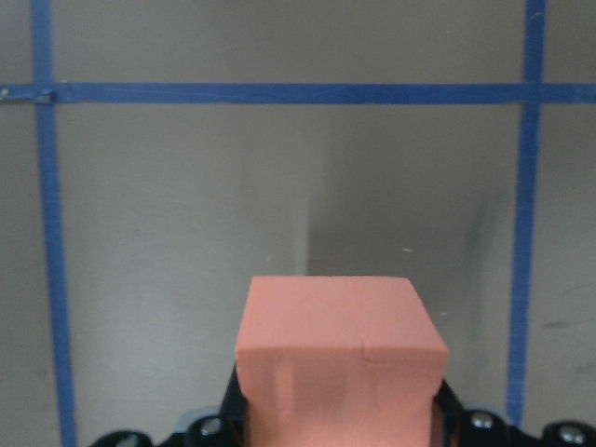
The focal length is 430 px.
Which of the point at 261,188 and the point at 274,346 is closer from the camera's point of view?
the point at 274,346

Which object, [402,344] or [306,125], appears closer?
[402,344]

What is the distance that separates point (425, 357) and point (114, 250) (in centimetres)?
16.8

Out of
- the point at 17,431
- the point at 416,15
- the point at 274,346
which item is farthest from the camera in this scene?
the point at 17,431

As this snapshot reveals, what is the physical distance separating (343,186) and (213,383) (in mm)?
126

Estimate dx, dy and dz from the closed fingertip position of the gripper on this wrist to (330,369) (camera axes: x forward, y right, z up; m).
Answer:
(-0.033, -0.003, 0.015)

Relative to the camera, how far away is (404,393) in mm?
130

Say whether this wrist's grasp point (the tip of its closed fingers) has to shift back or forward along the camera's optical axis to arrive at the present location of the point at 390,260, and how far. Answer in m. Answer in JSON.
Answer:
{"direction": "forward", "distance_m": 0.063}

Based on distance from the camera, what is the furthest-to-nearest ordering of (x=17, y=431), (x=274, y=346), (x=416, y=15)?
(x=17, y=431), (x=416, y=15), (x=274, y=346)

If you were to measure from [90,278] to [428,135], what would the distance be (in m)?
0.189

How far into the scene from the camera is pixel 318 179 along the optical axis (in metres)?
0.219

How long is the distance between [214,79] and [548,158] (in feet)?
0.562

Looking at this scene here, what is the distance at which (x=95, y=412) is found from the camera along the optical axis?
23.6 cm

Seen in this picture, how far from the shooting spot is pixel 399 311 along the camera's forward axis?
0.149m

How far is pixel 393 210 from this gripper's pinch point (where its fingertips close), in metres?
0.095

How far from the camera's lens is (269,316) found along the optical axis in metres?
0.142

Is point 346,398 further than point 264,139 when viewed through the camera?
No

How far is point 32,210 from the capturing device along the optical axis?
22.3 cm

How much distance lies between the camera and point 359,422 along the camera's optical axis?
0.435ft

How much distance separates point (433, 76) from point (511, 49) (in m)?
0.040

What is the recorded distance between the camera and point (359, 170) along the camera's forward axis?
218 mm

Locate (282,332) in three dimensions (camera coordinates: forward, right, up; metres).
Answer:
(0.132, -0.005, -0.033)

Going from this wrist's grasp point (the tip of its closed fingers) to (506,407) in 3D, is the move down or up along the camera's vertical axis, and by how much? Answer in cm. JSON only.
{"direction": "down", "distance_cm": 4.1}

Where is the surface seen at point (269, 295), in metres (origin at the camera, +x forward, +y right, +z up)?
(0.157, -0.011, -0.026)

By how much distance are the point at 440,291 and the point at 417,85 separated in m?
0.106

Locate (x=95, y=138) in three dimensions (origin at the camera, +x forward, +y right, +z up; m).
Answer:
(0.218, -0.103, 0.044)

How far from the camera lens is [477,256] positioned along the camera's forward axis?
223 millimetres
